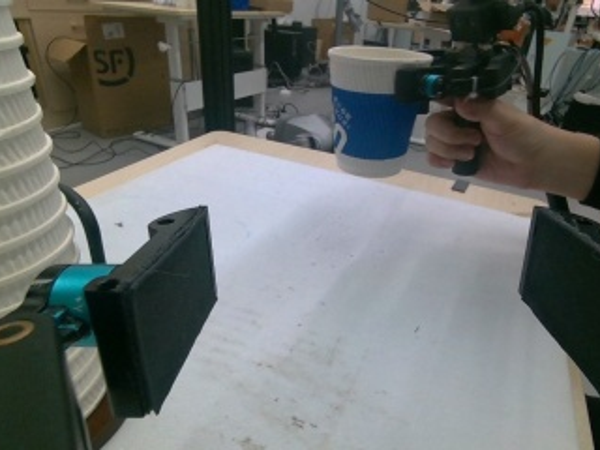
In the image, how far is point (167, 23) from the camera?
2083mm

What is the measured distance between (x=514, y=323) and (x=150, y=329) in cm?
33.6

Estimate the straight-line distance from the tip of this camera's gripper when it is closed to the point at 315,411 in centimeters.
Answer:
17.9

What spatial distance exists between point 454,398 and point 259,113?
282.8 centimetres

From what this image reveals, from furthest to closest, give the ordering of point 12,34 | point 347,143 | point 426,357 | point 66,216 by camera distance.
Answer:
point 347,143 > point 426,357 > point 66,216 > point 12,34

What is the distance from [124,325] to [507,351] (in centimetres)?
31.2

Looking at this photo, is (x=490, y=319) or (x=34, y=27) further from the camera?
(x=34, y=27)

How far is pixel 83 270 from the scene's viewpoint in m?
0.073

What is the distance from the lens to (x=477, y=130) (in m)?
0.342

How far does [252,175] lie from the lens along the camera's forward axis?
0.569m

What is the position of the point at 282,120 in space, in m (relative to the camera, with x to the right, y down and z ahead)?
(-0.091, -0.557, 2.195)

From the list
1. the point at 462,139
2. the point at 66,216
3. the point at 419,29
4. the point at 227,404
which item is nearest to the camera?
the point at 66,216

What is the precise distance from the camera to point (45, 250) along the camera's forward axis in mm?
189

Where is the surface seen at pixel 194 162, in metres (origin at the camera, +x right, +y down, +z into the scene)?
(-0.152, -0.091, 0.605)

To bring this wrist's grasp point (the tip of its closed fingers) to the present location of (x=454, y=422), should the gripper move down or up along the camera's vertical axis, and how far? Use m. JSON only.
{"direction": "down", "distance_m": 0.117}

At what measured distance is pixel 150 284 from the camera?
0.068 meters

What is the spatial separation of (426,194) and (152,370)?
1.702ft

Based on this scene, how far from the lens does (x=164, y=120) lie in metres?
2.740

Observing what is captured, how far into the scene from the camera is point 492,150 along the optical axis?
35.4cm

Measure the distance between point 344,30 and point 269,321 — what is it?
470.8 cm

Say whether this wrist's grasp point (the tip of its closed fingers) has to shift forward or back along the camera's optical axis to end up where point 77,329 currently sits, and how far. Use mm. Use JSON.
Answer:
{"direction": "back", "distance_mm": 45}

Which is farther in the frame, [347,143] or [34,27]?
[34,27]

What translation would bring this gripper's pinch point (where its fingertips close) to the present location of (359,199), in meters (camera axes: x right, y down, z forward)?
(0.057, -0.040, 0.405)

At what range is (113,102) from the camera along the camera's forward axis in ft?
8.122

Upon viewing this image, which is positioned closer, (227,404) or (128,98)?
(227,404)

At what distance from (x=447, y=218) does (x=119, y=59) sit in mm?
2449

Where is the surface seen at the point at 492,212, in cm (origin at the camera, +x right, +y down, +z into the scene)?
(24.6, -1.6, 50.3)
